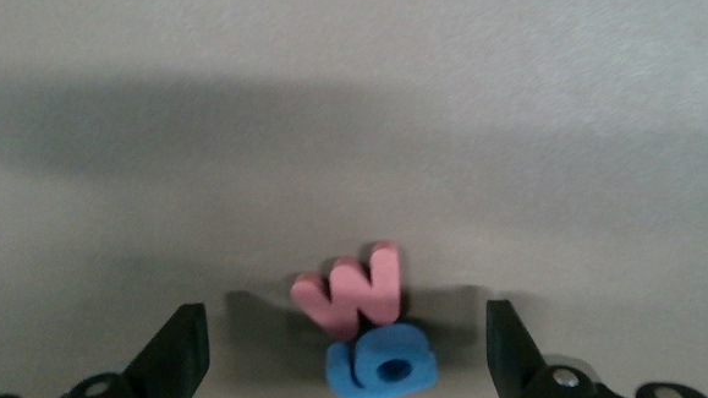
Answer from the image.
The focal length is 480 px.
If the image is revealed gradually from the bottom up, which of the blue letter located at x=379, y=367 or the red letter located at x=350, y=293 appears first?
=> the blue letter
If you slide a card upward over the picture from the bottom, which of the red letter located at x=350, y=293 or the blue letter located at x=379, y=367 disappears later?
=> the red letter
